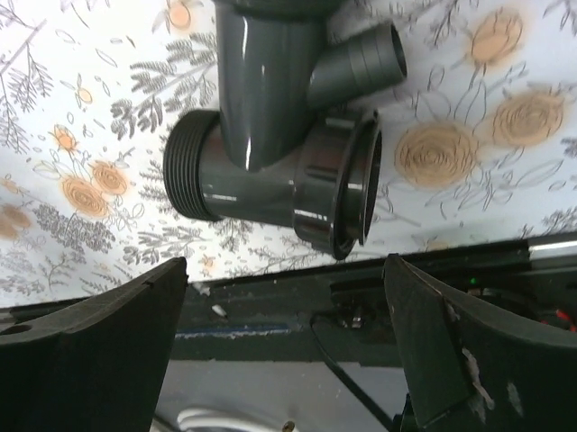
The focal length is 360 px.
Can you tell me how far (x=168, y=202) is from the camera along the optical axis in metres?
0.259

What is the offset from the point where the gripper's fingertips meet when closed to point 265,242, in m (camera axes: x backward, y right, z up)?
(-0.108, -0.015, 0.003)

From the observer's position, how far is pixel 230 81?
13.2 cm

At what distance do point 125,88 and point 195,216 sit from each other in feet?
0.301

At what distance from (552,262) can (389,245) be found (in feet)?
0.301

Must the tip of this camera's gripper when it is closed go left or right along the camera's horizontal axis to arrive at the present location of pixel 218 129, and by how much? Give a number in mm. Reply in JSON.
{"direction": "left", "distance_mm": 31}

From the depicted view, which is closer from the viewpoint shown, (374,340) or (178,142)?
(178,142)

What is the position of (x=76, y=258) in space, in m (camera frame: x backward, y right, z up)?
(-0.353, -0.213, -0.039)

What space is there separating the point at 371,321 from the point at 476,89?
7.36 inches

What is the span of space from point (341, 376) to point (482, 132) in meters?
0.281

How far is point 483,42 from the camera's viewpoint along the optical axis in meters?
0.141

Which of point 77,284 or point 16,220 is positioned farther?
point 77,284

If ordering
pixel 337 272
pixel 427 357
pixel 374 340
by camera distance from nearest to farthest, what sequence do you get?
pixel 427 357 → pixel 337 272 → pixel 374 340

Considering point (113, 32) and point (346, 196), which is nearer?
point (346, 196)

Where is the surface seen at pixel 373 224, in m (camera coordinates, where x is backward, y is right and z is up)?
(-0.218, 0.052, -0.003)

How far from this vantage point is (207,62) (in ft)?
0.589

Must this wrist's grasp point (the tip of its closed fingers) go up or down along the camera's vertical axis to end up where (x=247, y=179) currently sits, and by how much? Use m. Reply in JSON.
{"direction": "up", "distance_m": 0.037}

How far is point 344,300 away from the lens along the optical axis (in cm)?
27.2

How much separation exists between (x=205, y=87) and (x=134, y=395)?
0.494ft

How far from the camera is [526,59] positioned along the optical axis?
14.1cm

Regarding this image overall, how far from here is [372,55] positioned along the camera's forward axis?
0.119m

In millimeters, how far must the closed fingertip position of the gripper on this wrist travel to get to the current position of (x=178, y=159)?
68

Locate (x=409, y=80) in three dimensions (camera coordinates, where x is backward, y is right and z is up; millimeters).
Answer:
(-159, 54, 63)

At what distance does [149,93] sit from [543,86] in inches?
7.66

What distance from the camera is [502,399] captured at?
0.067 m

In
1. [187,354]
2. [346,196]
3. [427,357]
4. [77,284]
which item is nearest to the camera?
[427,357]

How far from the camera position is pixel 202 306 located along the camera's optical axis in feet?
1.151
